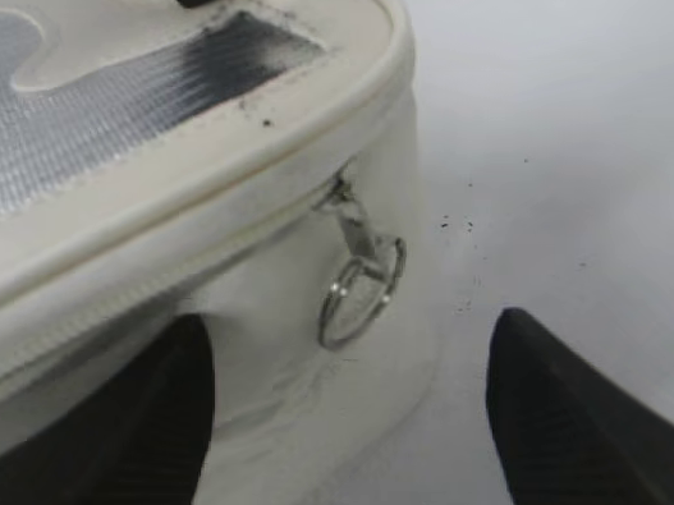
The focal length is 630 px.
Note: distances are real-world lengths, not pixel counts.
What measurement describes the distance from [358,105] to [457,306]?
0.160 m

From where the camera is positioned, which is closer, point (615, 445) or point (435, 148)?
point (615, 445)

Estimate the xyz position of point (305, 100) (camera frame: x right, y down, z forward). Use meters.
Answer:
(-0.005, -0.026, 0.105)

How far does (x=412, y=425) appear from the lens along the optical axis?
9.03 inches

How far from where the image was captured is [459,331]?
0.246m

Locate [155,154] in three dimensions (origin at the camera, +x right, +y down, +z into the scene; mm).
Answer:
(-30, -16, 104)

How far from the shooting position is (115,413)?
86 mm

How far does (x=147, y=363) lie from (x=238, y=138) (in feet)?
0.125

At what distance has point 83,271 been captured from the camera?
0.324ft

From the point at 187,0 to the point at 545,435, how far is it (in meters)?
0.117

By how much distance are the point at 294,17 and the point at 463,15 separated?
9.84 inches

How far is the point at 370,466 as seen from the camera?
22.4 cm

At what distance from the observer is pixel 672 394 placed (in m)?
0.218

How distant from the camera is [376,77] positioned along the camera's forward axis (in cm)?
10.7

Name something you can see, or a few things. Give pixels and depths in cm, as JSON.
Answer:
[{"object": "zipper", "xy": [138, 297], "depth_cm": 10.3}]

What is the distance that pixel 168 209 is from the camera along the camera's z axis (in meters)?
0.099

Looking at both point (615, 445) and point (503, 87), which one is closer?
point (615, 445)

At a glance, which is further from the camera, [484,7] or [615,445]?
[484,7]
